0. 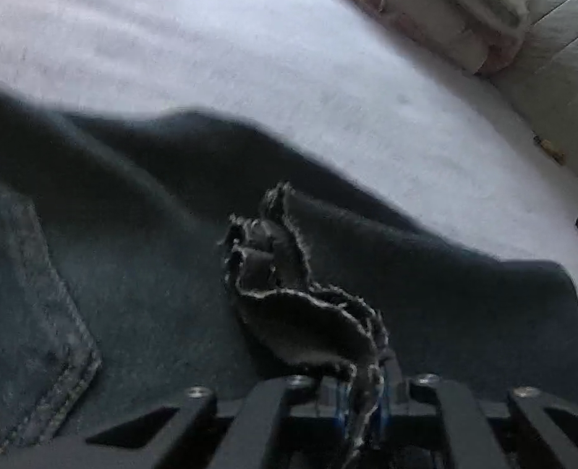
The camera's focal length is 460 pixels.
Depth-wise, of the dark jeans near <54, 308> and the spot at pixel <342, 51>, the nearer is the dark jeans near <54, 308>.
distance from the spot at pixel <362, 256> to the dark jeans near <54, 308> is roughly 11 centimetres
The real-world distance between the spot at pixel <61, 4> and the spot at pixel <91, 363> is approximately 26 centimetres.
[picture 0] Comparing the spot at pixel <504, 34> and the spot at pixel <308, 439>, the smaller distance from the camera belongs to the spot at pixel <308, 439>.
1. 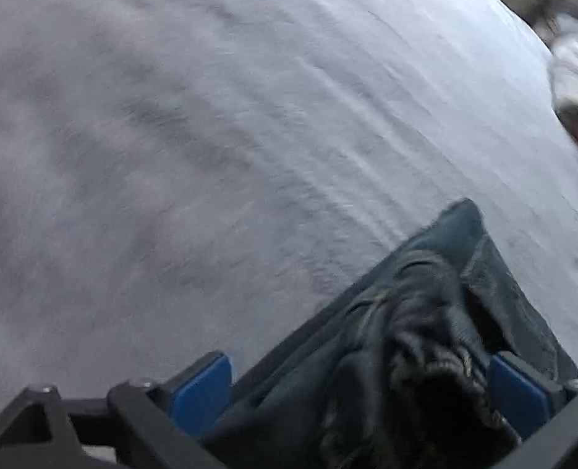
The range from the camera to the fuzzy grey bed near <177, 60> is 29 centimetres.
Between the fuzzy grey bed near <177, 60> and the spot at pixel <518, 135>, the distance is 51 centimetres.
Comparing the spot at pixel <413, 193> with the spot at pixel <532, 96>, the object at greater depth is the spot at pixel <532, 96>.
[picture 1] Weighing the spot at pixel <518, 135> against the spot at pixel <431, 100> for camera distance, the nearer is the spot at pixel <431, 100>.
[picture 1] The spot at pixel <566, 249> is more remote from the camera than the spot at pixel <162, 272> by 29 centimetres.
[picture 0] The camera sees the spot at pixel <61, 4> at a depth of 26 centimetres.
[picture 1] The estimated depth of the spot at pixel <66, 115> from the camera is 22 centimetres.
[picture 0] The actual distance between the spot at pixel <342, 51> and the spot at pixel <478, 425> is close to 52 centimetres.
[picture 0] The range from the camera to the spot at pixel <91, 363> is 12 centimetres.
